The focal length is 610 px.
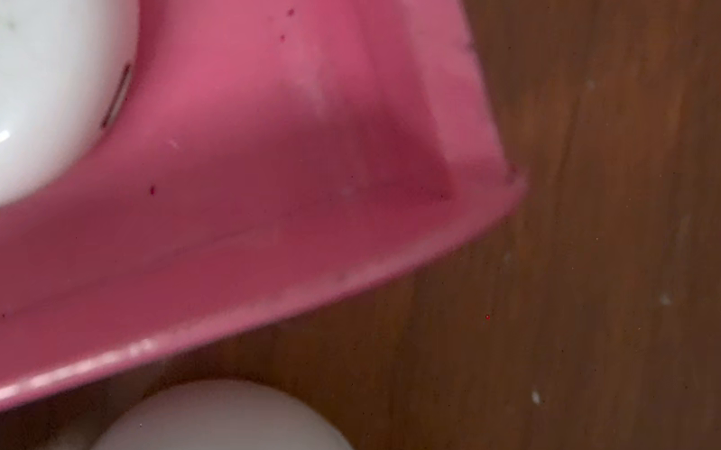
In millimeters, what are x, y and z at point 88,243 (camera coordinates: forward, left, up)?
(89, 42, -3)

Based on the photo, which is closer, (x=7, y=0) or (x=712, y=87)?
(x=7, y=0)

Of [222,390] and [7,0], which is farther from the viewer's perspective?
[222,390]

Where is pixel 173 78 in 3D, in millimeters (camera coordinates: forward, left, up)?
(88, 28, 20)

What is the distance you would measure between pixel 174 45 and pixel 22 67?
0.025m

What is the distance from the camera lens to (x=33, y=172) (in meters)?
0.071

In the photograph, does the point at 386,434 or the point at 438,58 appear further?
the point at 386,434

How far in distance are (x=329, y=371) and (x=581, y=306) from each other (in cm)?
4.0

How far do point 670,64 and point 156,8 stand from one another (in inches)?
3.03

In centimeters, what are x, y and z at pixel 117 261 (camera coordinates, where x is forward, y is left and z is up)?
(8.9, 3.8, -0.5)

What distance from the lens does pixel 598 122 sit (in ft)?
0.325

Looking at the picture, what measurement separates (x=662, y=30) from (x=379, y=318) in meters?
0.058

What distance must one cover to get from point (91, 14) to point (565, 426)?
89 mm

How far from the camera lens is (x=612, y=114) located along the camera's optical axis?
0.099m

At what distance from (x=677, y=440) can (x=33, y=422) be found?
0.104 metres

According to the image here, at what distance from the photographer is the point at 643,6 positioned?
9.9cm

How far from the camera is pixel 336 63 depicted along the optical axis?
3.50 inches

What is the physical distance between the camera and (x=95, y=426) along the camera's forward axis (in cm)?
9.5

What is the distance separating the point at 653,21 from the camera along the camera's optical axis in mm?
99

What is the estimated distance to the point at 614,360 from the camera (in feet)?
0.334

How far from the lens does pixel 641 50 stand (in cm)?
9.9
